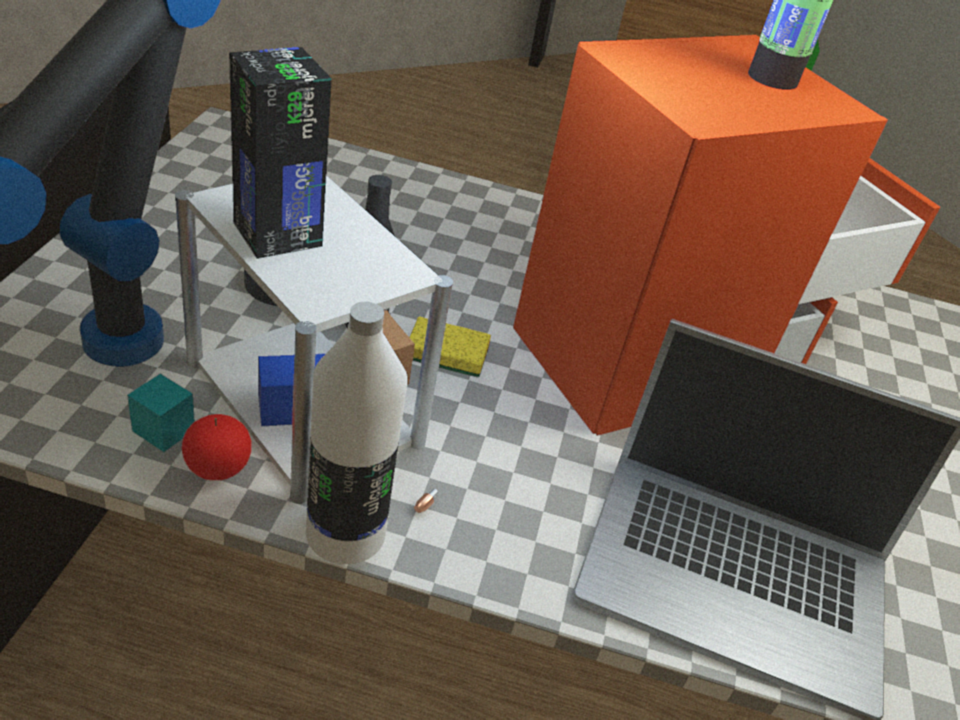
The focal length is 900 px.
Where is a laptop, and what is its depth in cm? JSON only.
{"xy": [763, 515], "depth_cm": 110.2}
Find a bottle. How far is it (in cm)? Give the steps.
Position in the image: (354, 440)
Edge pixels: (311, 430), (399, 435)
Span in the image = √((399 − 311)² + (435 − 430)²) = 88 px
Actual span ≈ 8.4 cm
Distance from the camera = focal length × actual span / span in the image = 900 × 8.4 / 88 = 85.9 cm
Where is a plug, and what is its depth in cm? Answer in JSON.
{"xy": [425, 501], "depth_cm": 103.1}
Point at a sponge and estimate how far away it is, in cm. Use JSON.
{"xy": [456, 347], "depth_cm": 123.0}
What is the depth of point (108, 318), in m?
1.11
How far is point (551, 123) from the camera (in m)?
3.73
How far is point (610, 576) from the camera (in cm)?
99.6
